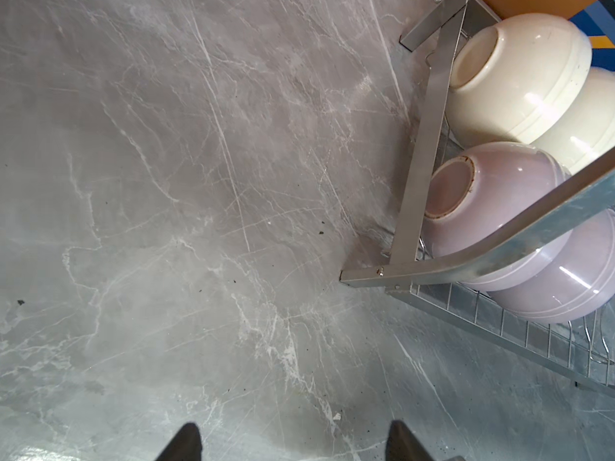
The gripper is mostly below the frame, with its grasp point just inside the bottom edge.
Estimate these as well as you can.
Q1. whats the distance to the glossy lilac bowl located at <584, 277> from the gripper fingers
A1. 263 mm

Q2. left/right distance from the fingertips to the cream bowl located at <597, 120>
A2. Right 248 mm

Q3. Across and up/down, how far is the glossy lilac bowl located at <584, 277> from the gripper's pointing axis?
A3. Right 213 mm; down 38 mm

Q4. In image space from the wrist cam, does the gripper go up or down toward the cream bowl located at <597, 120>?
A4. Up

